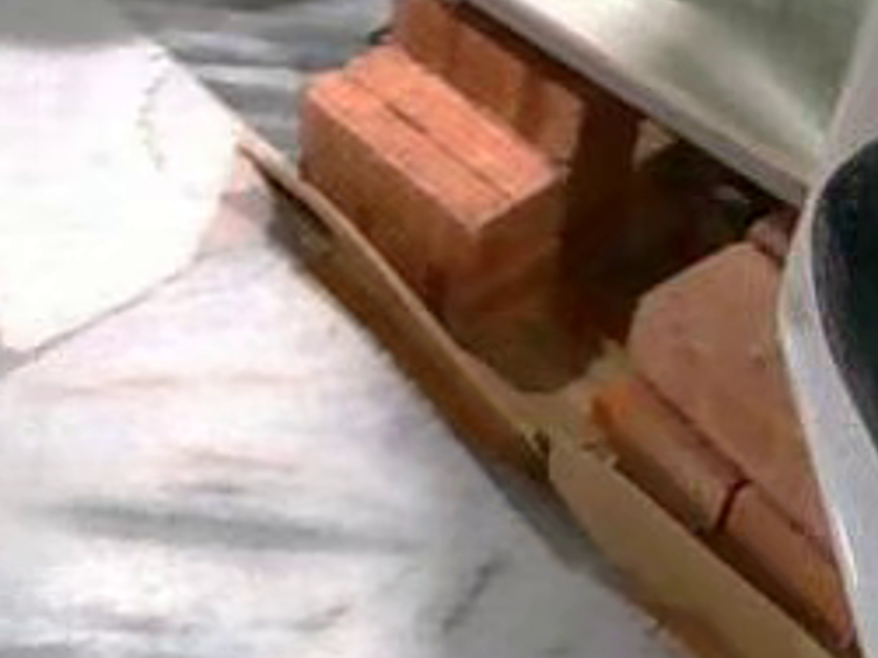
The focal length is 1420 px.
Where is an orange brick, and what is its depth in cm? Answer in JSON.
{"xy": [683, 474], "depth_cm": 85.6}
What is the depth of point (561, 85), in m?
0.996
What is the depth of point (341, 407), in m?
1.021
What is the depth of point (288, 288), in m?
1.110
